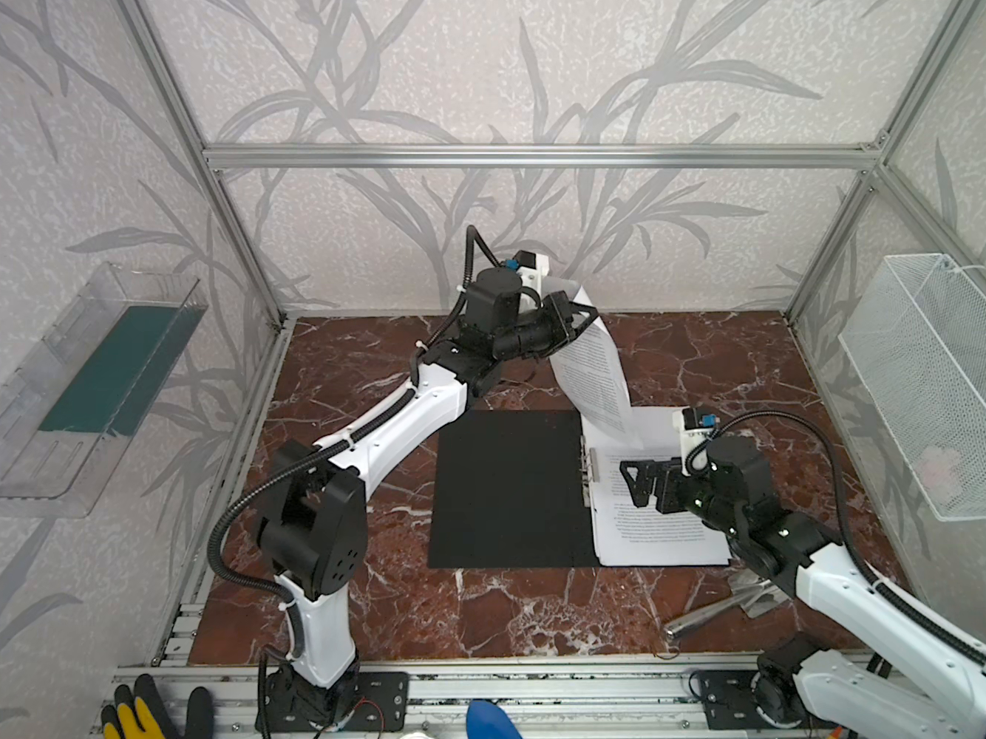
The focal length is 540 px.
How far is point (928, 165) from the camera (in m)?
0.89
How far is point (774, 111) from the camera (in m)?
0.93
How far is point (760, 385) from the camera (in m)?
1.12
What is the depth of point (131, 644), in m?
0.82
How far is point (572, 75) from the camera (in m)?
0.88
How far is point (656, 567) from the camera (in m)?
0.89
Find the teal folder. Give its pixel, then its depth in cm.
(540, 516), 93.0 cm
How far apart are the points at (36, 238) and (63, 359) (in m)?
0.15
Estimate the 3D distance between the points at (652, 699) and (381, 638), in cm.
40.2
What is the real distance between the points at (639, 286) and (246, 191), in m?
0.83
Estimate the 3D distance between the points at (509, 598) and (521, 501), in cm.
16.7
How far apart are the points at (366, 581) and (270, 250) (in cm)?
69.4
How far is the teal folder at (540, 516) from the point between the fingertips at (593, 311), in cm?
36.7
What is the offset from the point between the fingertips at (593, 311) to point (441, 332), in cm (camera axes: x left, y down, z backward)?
21.0, 3.7, 12.0
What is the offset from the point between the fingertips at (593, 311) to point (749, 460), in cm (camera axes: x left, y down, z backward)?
-14.7, 18.7, 19.4
